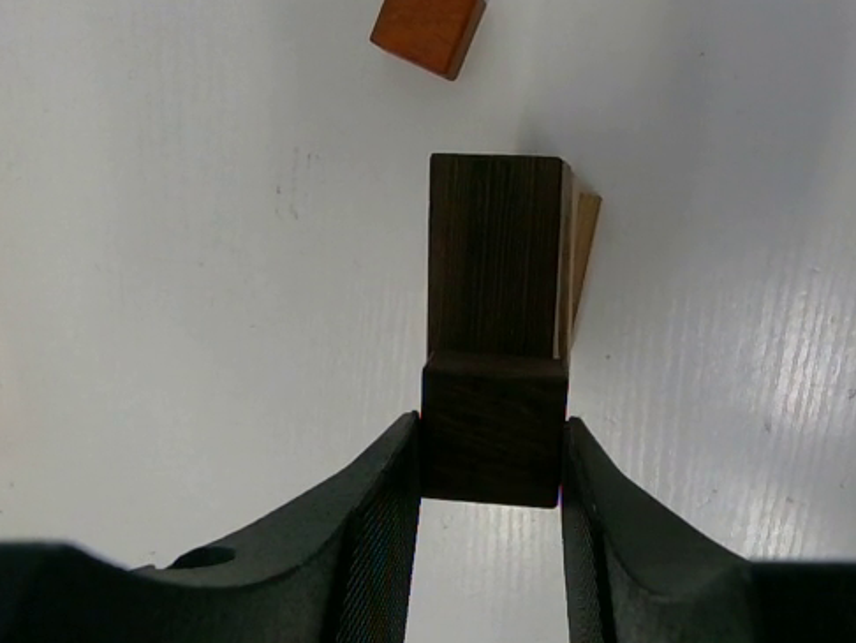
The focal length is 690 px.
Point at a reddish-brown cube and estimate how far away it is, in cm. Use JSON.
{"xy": [428, 16], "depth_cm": 23.1}
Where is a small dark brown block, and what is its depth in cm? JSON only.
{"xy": [492, 407], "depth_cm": 14.1}
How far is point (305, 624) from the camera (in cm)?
6.7
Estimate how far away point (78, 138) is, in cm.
27.3
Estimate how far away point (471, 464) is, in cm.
14.3
